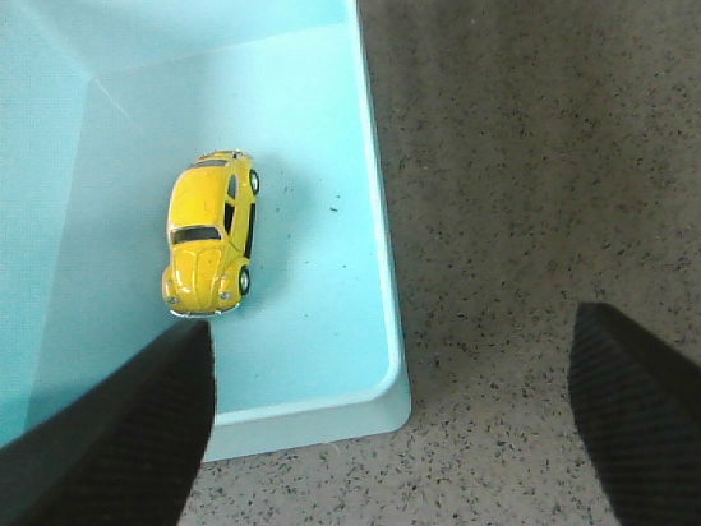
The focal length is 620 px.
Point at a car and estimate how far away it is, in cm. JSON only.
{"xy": [211, 213], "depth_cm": 36.4}
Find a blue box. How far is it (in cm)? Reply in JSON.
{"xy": [162, 47], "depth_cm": 47.8}
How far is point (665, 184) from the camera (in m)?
0.38
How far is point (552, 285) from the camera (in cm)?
35.7
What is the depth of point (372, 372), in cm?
34.5
